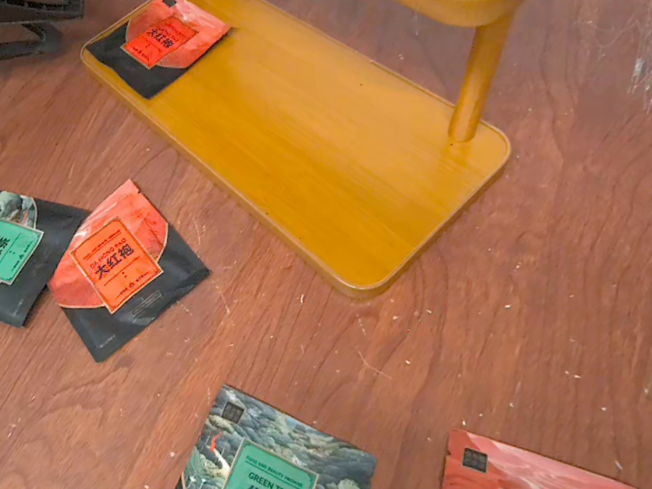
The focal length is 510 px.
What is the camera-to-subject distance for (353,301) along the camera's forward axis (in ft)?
0.938

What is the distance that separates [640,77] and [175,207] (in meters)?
0.307

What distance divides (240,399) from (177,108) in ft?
0.643

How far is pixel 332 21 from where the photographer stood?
1.327 feet

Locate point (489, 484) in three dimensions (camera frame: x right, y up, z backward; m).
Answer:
(0.068, -0.098, -0.243)

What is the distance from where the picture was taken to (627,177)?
337mm

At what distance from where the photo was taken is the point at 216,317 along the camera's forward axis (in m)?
0.277

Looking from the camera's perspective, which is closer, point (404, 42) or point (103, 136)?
point (103, 136)

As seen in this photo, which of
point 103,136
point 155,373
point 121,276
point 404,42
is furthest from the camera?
point 404,42

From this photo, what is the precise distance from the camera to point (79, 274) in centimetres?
28.4

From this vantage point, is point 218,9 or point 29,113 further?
point 218,9

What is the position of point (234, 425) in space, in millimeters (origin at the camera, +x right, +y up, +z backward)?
(-46, -83, -246)

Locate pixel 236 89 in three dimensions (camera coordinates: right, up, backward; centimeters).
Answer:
(-6.5, 10.1, -35.6)

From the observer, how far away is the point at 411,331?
28.0 centimetres

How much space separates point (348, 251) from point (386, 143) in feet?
0.254

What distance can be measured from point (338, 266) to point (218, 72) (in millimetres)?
172

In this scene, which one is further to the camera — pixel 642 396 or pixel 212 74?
pixel 212 74

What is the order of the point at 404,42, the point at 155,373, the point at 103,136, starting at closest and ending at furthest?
the point at 155,373 → the point at 103,136 → the point at 404,42

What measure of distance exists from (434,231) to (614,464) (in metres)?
0.125

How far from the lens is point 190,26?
38.9cm

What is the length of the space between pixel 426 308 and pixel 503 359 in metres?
0.042

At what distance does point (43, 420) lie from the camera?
241 millimetres

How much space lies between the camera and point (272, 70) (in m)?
0.366
